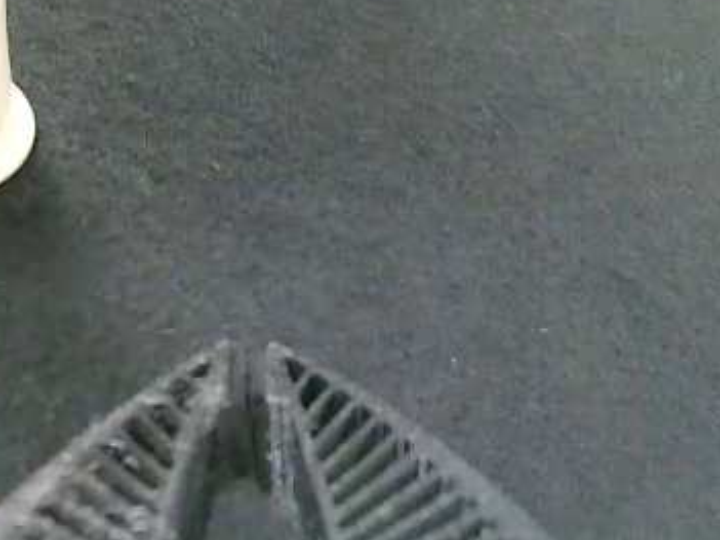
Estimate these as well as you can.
Which sits closer to the camera, the point at 423,52 or the point at 189,202, in this frame? -> the point at 189,202
Is the separation between the point at 437,399 and the camera under 5.9 inches? (Y/N) -> N
depth of the point at 152,259
Roughly is fine. Don't use digits. -> eight inches
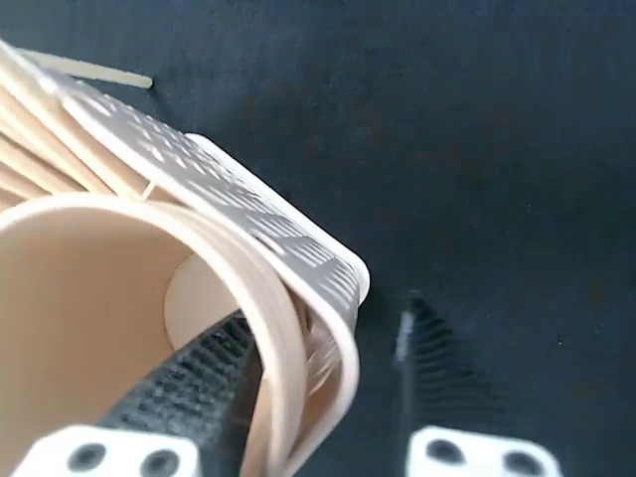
Is the separation between the point at 619,288 and the camera under 13 inches? (Y/N) -> Y
depth of the point at 146,435
Roughly is fine. Don't use digits. -> three inches
